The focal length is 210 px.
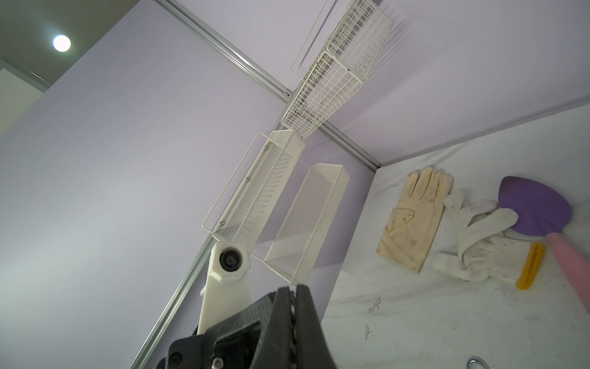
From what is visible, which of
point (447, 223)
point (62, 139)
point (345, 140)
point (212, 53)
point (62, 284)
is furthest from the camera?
point (345, 140)

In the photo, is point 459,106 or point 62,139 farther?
point 62,139

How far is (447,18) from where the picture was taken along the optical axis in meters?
0.361

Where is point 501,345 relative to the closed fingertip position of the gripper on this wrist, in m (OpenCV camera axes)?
(0.288, 0.163, 0.188)

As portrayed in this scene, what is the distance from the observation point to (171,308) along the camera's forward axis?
529mm

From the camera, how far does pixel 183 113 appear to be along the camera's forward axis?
61.8 cm

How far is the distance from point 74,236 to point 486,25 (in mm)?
934

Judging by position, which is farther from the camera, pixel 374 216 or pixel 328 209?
pixel 374 216

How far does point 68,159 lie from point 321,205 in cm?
68.4

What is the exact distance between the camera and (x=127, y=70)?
0.589m

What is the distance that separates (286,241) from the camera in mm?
637

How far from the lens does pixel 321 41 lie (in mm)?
511

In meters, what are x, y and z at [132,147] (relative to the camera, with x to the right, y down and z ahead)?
(-0.433, -0.080, 0.563)

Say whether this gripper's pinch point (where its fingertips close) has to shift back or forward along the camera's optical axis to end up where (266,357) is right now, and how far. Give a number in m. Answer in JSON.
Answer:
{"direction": "back", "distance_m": 0.036}

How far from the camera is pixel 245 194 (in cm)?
61.9

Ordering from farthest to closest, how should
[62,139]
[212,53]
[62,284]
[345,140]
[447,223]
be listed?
[345,140] → [212,53] → [62,139] → [62,284] → [447,223]

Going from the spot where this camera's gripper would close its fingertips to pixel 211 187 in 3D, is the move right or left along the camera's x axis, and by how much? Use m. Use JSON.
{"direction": "left", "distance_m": 0.235}

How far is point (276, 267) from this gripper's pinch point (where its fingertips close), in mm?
543

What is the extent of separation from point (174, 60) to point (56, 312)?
2.185 ft

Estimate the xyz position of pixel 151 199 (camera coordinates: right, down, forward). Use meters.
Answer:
(-0.377, 0.052, 0.558)

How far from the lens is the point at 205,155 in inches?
24.36

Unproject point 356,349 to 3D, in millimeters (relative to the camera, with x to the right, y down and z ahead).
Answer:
(147, 363, 469)

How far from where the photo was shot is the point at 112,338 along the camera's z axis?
48.9cm

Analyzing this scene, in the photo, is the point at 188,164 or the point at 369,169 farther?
the point at 369,169

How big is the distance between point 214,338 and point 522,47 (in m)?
0.568

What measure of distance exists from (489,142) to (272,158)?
1.723 feet

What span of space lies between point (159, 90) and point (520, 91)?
2.814ft
